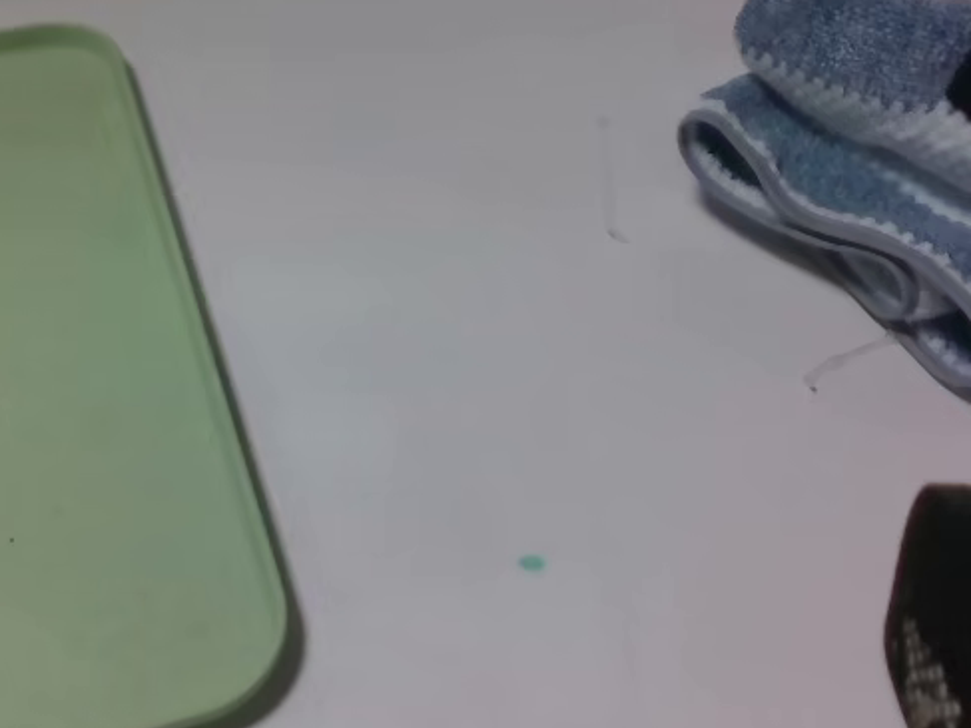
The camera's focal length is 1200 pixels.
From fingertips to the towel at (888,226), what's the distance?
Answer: Around 43.0 centimeters, I'd say.
